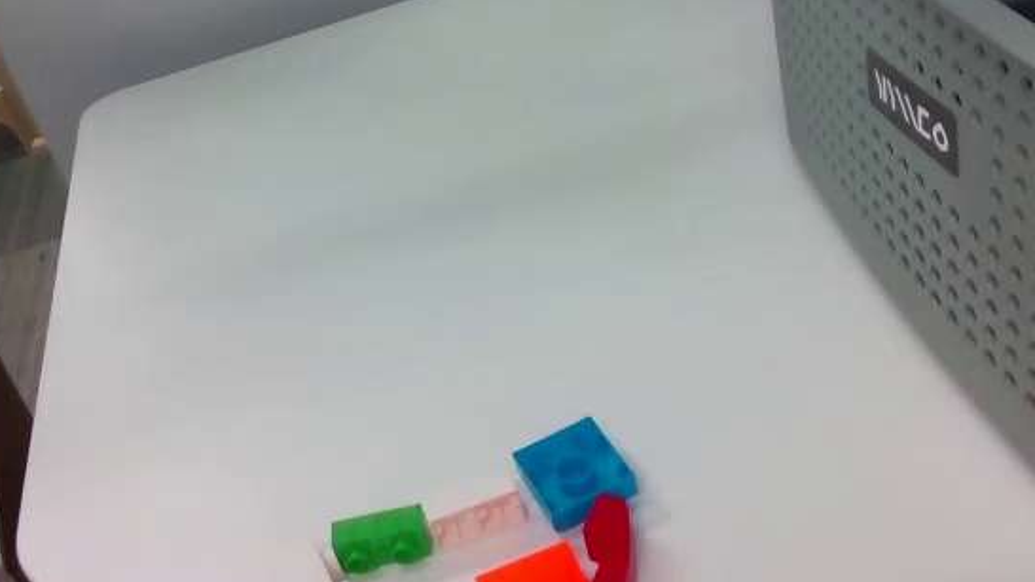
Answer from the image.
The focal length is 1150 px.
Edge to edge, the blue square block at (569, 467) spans three centimetres.
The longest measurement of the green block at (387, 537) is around three centimetres.
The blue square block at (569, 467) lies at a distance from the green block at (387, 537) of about seven centimetres.
